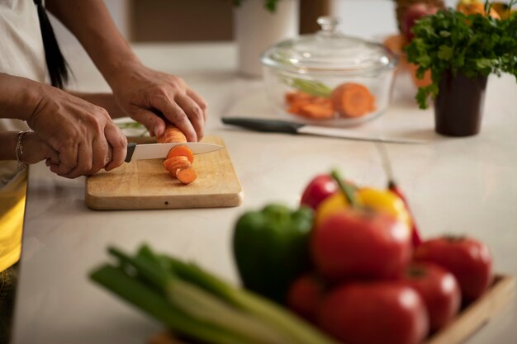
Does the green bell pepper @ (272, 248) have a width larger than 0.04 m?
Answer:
Yes
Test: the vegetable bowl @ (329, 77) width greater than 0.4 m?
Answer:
No
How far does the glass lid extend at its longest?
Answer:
Roughly 0.20 m
